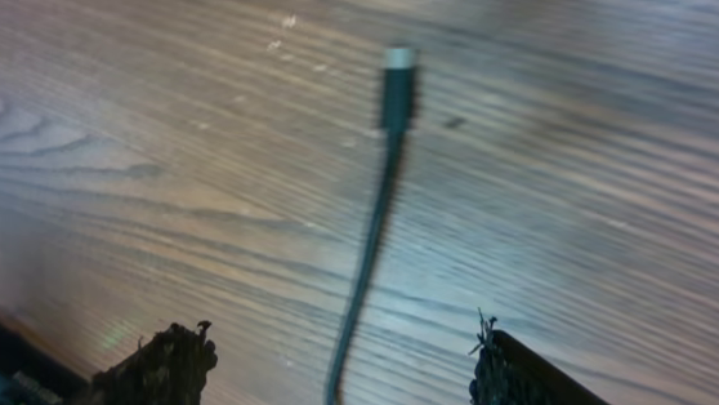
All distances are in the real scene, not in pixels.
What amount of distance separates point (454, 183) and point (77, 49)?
0.615 feet

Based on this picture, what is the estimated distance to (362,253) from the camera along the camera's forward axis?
17.4cm

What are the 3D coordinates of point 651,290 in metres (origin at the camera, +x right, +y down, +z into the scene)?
(0.094, 0.028, 0.137)

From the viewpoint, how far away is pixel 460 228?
0.505 feet

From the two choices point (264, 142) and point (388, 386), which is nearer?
point (264, 142)

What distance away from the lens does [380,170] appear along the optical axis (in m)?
0.157

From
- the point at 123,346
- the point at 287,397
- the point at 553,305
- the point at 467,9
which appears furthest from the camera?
the point at 123,346

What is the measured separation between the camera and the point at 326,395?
213 millimetres

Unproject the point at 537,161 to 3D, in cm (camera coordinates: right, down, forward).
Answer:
(5.7, -1.3, 13.6)

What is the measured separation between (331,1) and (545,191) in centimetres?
9.6

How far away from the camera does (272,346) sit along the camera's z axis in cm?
21.6

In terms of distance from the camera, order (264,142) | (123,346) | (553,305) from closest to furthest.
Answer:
1. (553,305)
2. (264,142)
3. (123,346)

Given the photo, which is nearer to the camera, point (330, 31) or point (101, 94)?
point (330, 31)

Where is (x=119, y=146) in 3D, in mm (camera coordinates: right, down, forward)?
(-123, -29, 208)

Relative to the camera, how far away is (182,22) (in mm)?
167

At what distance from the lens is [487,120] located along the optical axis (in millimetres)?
137

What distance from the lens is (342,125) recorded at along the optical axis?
6.18 inches

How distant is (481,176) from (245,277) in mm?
125

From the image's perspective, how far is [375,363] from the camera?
19.3 cm

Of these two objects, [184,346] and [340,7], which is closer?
[184,346]

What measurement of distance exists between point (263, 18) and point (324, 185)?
67 millimetres

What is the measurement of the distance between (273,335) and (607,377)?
0.146 metres

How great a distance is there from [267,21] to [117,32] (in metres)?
0.080
